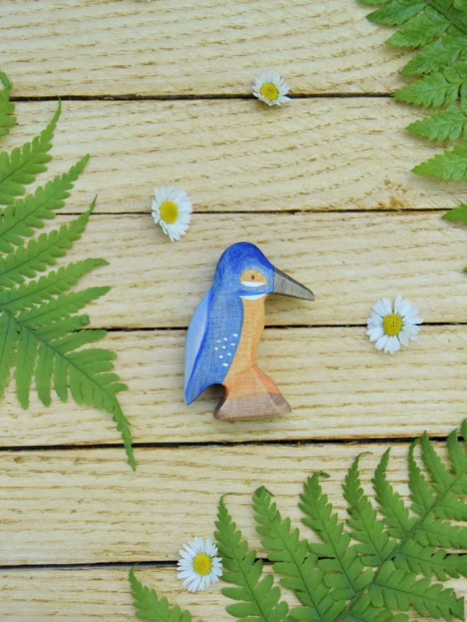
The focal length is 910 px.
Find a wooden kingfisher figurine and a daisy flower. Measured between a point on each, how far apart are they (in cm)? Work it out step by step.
Wooden kingfisher figurine: at (237, 335), depth ≈ 38.7 cm
Daisy flower: at (199, 565), depth ≈ 39.2 cm
Difference across the image ≈ 10.1 cm
Depth difference = 39.2 - 38.7 = 0.5 cm
Straight-line distance = sqrt(difference across the image^2 + depth difference^2) = sqrt(10.1^2 + 0.5^2) = 10.1 cm
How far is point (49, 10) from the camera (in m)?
0.410
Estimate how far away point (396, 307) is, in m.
0.408
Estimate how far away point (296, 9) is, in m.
0.414
